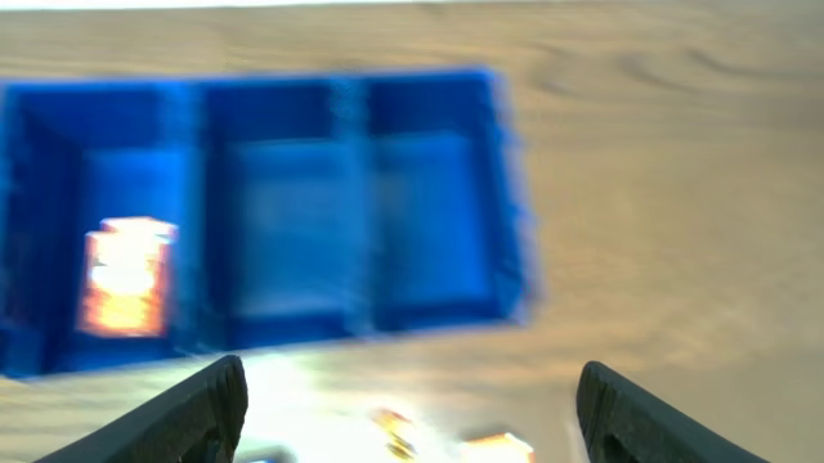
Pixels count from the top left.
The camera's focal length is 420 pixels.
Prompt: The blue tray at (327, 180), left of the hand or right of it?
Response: Left.

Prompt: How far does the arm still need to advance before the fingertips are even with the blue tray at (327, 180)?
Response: 238 mm.

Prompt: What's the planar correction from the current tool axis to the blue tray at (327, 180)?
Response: 75 mm left and 36 mm down.

